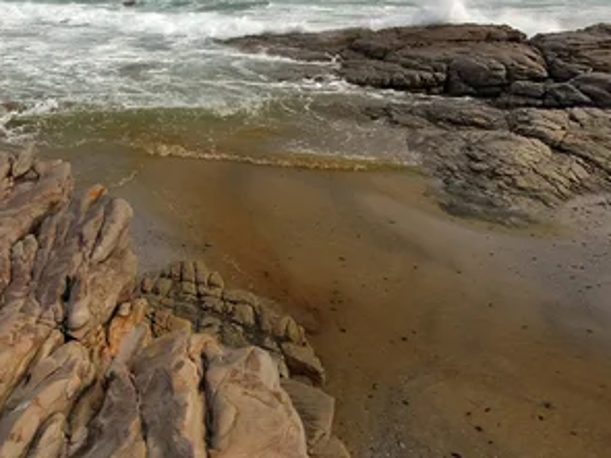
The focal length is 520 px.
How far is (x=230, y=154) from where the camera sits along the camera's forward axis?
12668mm

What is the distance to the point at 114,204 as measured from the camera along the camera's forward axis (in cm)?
669

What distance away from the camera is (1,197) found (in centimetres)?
730

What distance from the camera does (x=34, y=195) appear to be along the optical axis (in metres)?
7.09

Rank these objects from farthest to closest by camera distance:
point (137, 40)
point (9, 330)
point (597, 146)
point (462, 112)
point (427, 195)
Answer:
point (137, 40) > point (462, 112) > point (597, 146) > point (427, 195) > point (9, 330)

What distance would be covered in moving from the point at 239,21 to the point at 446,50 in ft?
46.4

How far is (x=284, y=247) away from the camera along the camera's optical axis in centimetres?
912

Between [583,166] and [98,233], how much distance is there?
11285 mm

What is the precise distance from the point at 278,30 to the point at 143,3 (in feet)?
80.4

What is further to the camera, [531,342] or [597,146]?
[597,146]

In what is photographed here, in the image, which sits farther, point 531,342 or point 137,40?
point 137,40

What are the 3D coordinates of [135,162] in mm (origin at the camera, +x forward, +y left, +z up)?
(11714, 4028, 1566)

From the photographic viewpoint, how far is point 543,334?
310 inches

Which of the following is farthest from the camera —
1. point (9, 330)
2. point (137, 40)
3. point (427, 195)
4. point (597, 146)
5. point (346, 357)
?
point (137, 40)

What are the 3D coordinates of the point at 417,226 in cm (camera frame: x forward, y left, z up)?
(1026, -198, 9)

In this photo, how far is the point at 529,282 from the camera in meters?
8.97

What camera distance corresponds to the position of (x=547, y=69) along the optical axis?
2165 centimetres

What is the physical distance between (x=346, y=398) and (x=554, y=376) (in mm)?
2626

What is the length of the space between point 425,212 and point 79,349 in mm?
7770

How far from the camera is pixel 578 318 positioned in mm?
8287

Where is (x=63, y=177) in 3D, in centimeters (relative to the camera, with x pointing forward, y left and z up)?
(756, 378, 80)

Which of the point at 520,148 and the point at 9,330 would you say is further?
the point at 520,148

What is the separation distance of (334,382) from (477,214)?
19.1ft
